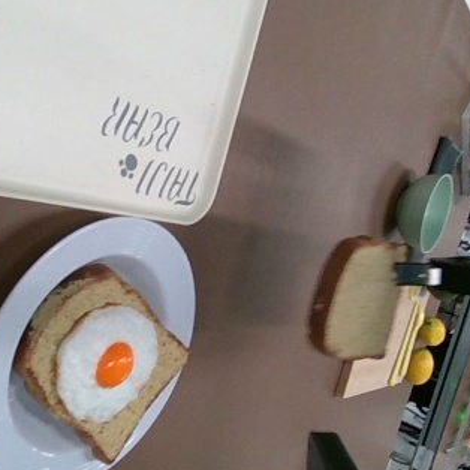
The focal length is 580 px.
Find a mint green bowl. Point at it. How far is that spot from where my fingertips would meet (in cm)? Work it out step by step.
Where the fingertips would meet: pixel (137, 460), depth ≈ 16.4 cm
Mint green bowl: pixel (424, 208), depth ≈ 88.8 cm
Ahead = object depth - fingertip depth = 88.8 - 16.4 = 72.4 cm
Right of the fingertips ≈ 39.5 cm
Down from the fingertips ≈ -11.3 cm
Total distance = √(ahead² + right² + down²) = √(72.4² + 39.5² + (-11.3)²) = 83.2 cm
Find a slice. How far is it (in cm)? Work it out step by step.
Pixel: (95, 288)
Edges: (49, 410), (149, 307)
Size in pixels = √((149 - 49)² + (410 - 307)²) = 144 px
True size ≈ 10.7 cm
Depth = focal length · true size / size in pixels = 580 · 10.7 / 144 = 43.1 cm
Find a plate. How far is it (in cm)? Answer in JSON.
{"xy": [30, 452], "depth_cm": 41.3}
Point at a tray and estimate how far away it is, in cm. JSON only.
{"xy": [35, 39], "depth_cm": 35.8}
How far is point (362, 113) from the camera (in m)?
0.750
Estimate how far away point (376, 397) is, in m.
1.143
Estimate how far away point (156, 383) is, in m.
0.478
